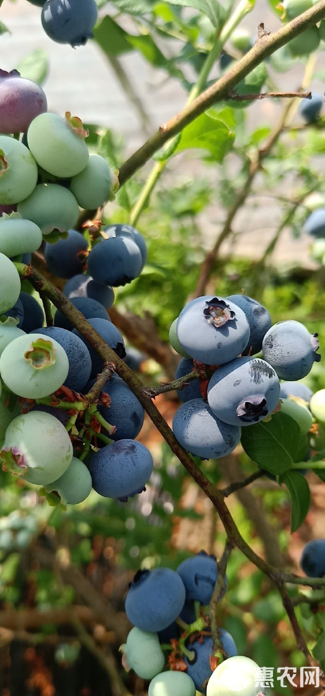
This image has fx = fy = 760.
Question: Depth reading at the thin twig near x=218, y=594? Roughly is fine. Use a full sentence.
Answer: In this image, the depth of the thin twig near x=218, y=594 is roughly 17 cm.

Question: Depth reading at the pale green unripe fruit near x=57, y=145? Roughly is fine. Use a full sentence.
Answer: In this image, the depth of the pale green unripe fruit near x=57, y=145 is roughly 16 cm.

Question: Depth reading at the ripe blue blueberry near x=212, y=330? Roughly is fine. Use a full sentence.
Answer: In this image, the depth of the ripe blue blueberry near x=212, y=330 is roughly 15 cm.

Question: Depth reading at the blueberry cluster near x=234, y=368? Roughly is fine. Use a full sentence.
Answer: In this image, the depth of the blueberry cluster near x=234, y=368 is roughly 16 cm.

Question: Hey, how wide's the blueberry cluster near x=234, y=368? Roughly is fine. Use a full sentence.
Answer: Measured across, the blueberry cluster near x=234, y=368 comes to 3 cm.

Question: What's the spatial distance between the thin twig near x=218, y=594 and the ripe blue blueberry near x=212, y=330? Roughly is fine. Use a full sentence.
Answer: As the crow flies, the thin twig near x=218, y=594 to the ripe blue blueberry near x=212, y=330 is 6 cm.

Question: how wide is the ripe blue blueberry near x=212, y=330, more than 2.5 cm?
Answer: no

